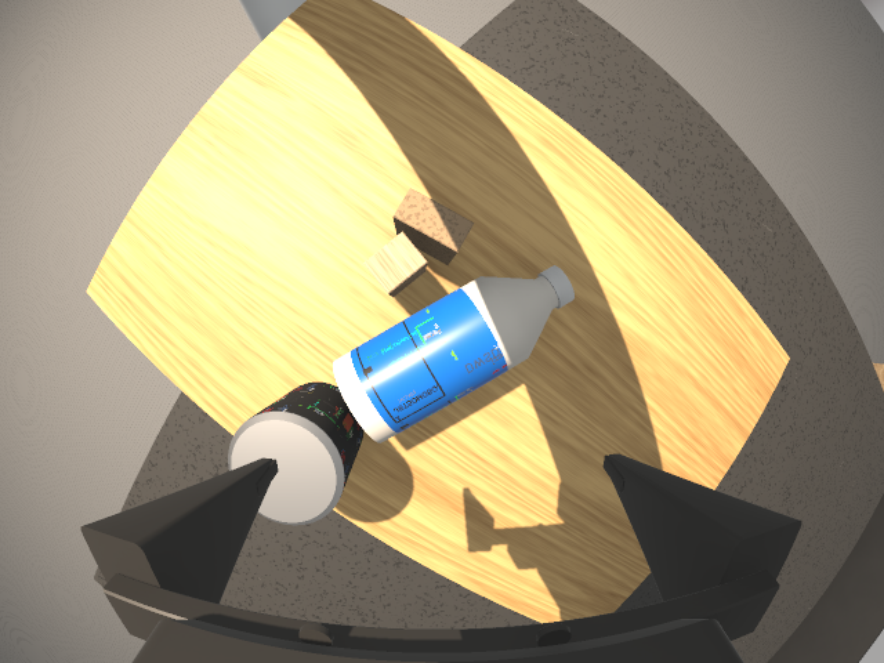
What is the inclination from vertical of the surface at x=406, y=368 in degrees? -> 78 degrees
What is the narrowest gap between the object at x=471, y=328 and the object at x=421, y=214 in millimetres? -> 20 mm
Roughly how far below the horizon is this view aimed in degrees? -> 85 degrees
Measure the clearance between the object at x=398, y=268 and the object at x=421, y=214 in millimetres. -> 4 mm
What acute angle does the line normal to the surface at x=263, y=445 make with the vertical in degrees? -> 0 degrees
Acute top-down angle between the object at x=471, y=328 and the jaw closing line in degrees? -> 29 degrees
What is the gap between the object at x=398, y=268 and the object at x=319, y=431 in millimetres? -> 84 mm
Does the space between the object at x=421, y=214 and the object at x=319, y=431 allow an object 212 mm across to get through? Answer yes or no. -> no
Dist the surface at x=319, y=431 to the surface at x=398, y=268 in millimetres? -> 112 mm
